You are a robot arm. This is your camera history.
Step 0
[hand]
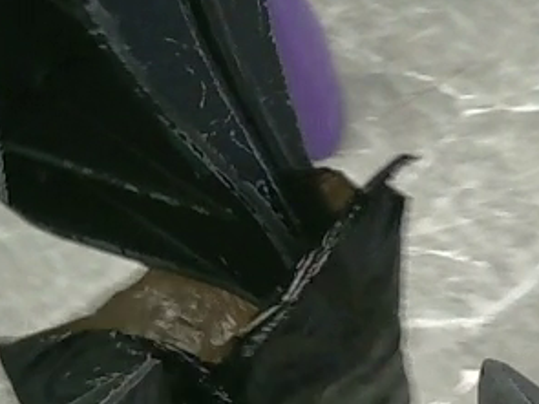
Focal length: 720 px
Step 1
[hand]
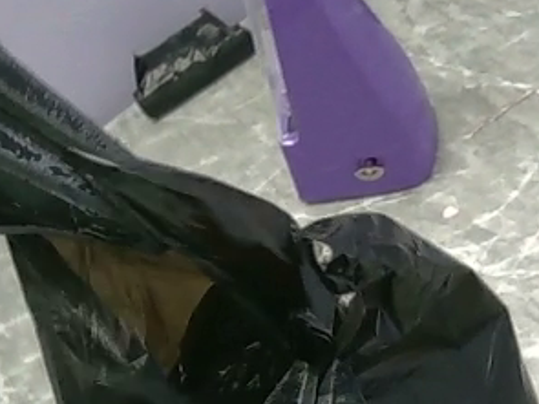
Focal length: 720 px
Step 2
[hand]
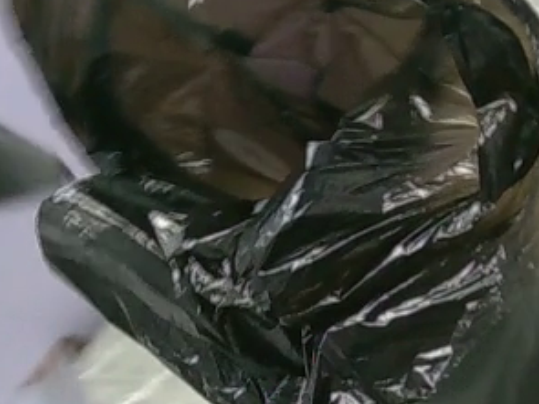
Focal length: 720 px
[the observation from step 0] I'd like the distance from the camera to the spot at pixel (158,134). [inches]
6
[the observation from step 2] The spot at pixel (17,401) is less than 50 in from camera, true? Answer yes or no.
Yes.
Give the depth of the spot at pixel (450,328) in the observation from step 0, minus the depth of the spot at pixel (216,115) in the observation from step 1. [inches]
-8
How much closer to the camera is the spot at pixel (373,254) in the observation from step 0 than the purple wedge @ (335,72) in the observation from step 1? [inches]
12
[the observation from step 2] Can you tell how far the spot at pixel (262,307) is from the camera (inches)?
5
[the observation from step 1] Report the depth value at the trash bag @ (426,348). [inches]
6
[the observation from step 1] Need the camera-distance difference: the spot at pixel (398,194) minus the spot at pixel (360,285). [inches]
16
